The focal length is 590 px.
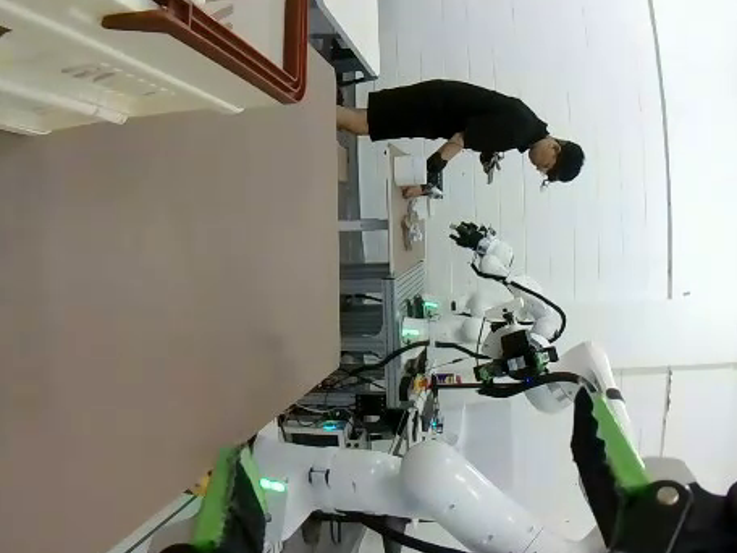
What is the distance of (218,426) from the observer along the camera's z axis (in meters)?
0.655

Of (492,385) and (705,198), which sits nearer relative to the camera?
(492,385)

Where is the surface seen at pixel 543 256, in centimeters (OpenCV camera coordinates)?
(122.1, -13.8, 395.8)

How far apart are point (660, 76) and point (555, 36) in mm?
807

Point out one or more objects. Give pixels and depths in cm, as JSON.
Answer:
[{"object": "basket", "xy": [34, 44], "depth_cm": 19.3}]

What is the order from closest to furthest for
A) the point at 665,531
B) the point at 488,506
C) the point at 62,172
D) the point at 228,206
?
1. the point at 665,531
2. the point at 62,172
3. the point at 228,206
4. the point at 488,506

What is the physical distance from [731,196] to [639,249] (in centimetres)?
80.5

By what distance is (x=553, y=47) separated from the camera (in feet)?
12.410

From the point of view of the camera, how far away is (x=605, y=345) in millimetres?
3896

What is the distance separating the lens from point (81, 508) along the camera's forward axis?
40.3 cm

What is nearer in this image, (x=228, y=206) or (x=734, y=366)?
(x=228, y=206)

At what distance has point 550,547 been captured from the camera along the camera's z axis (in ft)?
2.701

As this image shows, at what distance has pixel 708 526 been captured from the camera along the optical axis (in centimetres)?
8.3

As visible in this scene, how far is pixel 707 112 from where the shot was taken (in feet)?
11.643

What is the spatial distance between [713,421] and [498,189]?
2.364 meters

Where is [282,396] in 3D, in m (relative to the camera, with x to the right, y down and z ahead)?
(-0.129, 0.179, 0.853)

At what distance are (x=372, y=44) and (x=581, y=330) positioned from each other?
3066mm

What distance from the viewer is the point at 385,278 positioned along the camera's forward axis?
97.88 inches
